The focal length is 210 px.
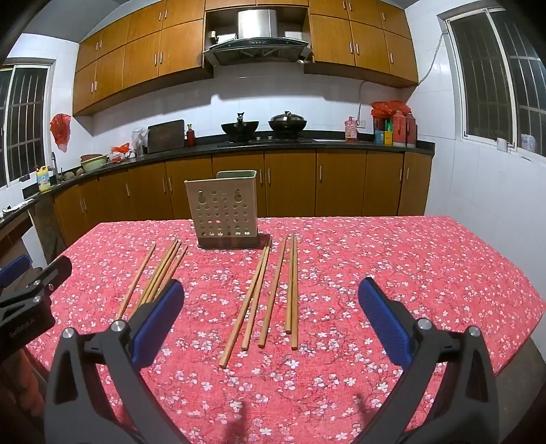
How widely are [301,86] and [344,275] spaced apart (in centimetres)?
198.5

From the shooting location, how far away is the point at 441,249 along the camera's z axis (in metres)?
0.369

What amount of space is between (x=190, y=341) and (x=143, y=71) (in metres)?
2.066

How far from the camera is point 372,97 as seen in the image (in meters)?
1.751

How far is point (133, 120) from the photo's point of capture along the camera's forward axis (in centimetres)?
170.4

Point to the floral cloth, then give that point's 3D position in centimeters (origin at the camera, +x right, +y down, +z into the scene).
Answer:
[410,266], at (25.6, 8.2, 32.4)

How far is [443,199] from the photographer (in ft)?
4.608

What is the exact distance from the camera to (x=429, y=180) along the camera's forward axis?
155.3 cm

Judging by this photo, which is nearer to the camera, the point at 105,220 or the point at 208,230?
the point at 208,230

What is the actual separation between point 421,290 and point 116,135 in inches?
107.44

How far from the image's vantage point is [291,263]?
35.8 cm

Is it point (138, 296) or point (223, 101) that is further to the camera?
point (223, 101)

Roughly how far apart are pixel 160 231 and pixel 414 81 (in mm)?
2367

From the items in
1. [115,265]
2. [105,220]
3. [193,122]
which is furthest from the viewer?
[193,122]

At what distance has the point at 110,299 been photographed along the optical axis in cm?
25.7

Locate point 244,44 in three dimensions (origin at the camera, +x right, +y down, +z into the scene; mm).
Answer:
(-219, -1378, 1181)

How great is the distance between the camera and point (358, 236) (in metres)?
0.451

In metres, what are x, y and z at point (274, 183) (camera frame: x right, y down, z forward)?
(0.013, -0.286, 1.517)
